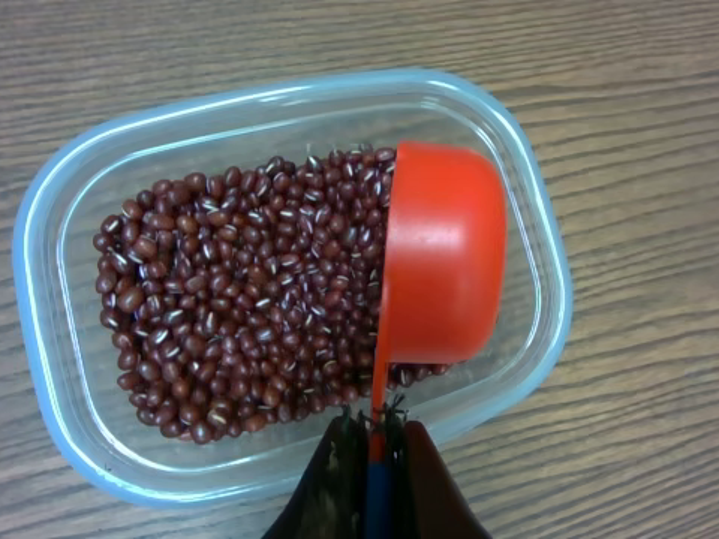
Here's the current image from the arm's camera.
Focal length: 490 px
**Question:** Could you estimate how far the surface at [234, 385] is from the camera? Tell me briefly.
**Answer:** It's 166mm away.

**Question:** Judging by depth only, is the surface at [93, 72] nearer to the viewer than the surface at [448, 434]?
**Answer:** No

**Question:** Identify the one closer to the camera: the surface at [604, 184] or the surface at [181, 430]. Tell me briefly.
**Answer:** Closer: the surface at [181, 430]

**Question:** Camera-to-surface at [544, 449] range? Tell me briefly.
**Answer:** Maybe 217mm.

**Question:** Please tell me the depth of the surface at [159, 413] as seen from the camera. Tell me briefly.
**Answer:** I'd estimate 155mm.

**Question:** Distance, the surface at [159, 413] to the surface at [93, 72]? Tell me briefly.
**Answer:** Close to 157mm.

